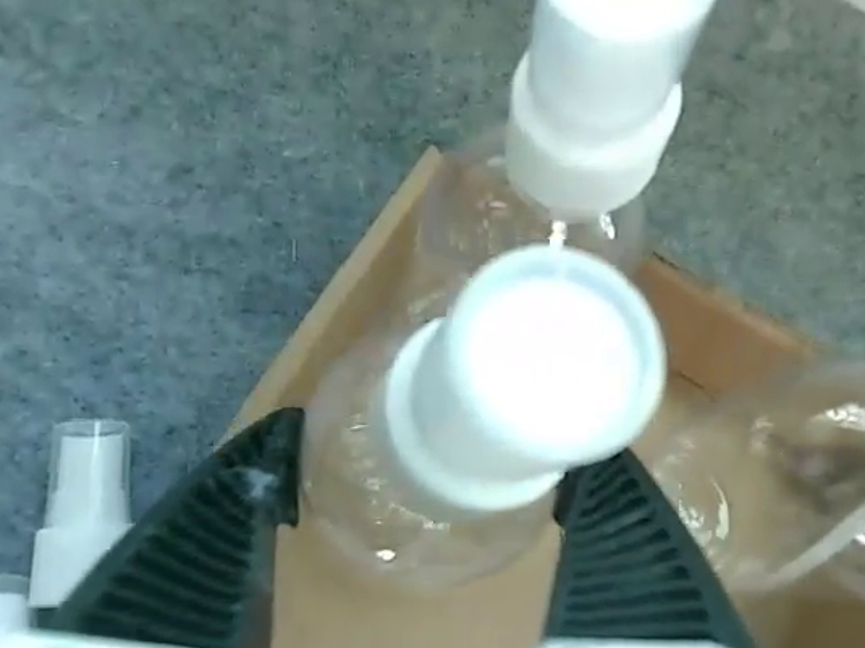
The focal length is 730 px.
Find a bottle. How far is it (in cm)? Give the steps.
Pixel: (788, 480)
Edge pixels: (781, 375), (781, 587)
Size in pixels = 587 − 375 = 212 px
Real size ≈ 4.0 cm
Depth = focal length × real size / size in pixels = 730 × 4.0 / 212 = 13.8 cm
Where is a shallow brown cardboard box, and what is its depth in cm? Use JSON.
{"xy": [338, 631], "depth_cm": 17.9}
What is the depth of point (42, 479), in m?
0.185
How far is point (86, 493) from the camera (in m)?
0.169
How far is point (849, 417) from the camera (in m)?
0.115
